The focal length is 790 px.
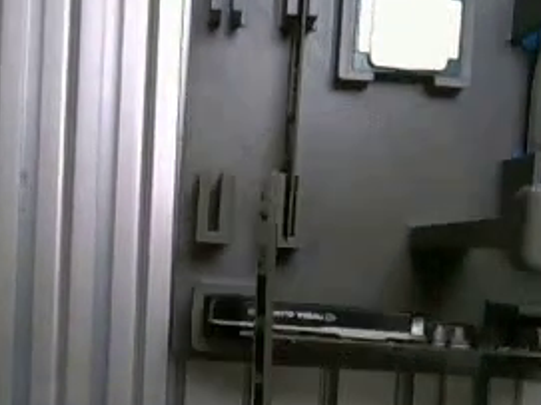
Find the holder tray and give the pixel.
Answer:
(354,188)

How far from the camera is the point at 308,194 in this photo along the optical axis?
401 millimetres

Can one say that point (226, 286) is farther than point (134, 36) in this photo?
No

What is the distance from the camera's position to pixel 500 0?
0.421 metres

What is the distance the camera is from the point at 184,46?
41.4 cm

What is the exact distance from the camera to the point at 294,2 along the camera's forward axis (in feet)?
1.270

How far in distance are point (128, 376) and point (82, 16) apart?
7.25 inches

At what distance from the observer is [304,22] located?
38.5 cm

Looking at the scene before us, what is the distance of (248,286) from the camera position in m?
0.371

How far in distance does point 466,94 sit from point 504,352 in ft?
0.474

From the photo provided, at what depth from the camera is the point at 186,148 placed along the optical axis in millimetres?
400

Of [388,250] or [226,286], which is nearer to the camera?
[226,286]

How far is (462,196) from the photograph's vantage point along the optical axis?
1.348 feet

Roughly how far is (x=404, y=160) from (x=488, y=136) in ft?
0.145

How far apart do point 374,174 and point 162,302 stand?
12.5cm

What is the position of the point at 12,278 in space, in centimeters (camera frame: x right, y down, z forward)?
(-13.0, 3.8, 38.7)

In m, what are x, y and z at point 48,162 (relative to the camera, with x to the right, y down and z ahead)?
(-0.112, -0.020, 0.395)
